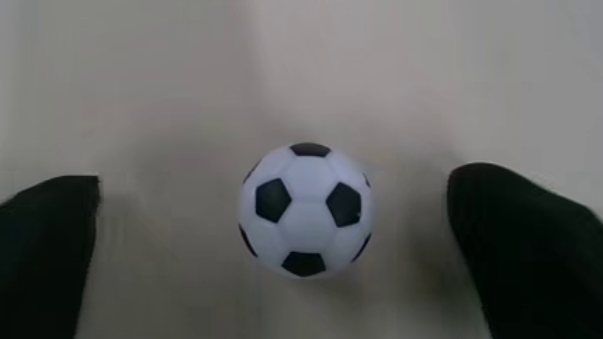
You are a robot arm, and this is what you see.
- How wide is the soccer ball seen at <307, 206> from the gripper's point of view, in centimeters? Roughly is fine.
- Looks like 2 cm.
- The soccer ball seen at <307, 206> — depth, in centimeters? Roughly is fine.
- 8 cm from the camera.
